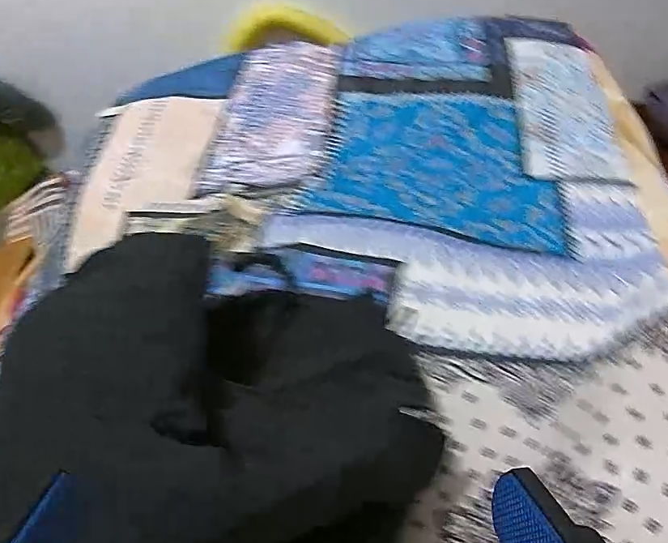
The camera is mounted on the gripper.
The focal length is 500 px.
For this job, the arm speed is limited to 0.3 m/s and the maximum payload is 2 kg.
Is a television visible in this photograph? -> No, there is no television in view.
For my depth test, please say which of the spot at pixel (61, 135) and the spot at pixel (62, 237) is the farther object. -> the spot at pixel (61, 135)
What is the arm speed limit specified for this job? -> 0.3 m/s
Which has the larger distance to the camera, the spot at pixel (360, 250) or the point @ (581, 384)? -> the spot at pixel (360, 250)
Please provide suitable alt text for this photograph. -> A crumpled black fabric item lies in front of a multicoloured patchwork textile.
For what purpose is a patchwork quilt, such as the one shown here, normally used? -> Providing warmth or decorative covering
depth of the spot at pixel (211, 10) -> 1.271 meters
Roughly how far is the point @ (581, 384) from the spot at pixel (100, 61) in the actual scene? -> 1.597 meters
